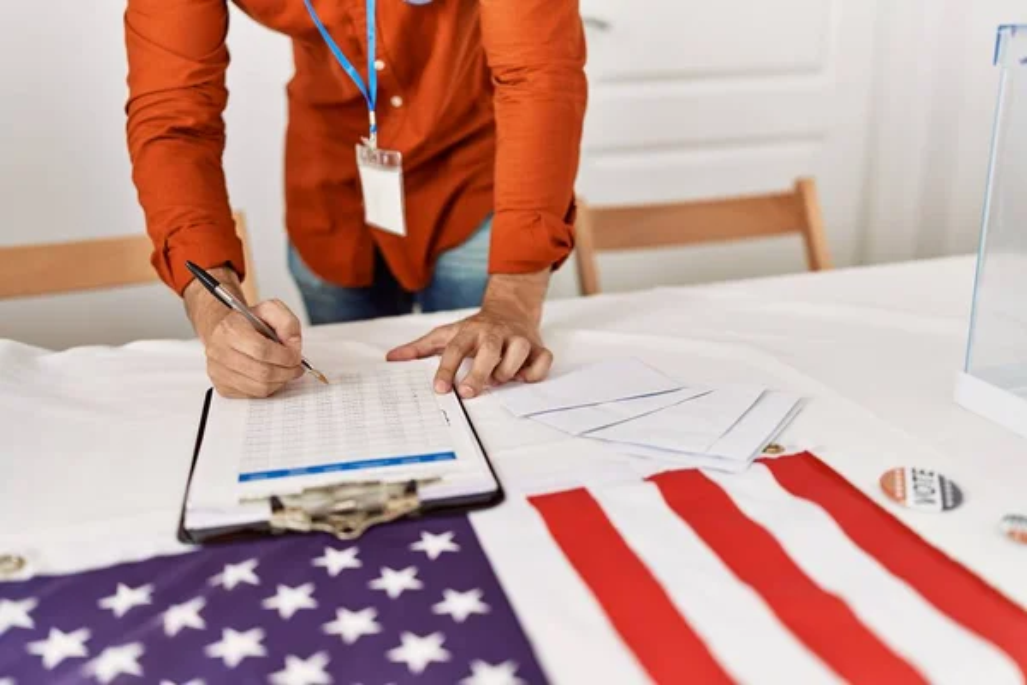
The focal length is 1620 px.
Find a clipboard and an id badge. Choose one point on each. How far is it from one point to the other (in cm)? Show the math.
Clipboard: at (332, 495), depth ≈ 112.3 cm
Id badge: at (382, 187), depth ≈ 163.3 cm
Offset in the image plane ≈ 26.2 cm
Depth offset = 163.3 − 112.3 = 51.0 cm
Straight-line distance = √(offset in the image plane² + depth offset²) = √(26.2² + 51.0²) = 57.3 cm
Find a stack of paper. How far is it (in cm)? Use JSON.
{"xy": [658, 413], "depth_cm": 127.1}
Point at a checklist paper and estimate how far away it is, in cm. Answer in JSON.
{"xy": [338, 439], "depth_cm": 122.0}
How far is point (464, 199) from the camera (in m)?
1.716
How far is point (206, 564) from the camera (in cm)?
107.4
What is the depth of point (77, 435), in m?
1.276
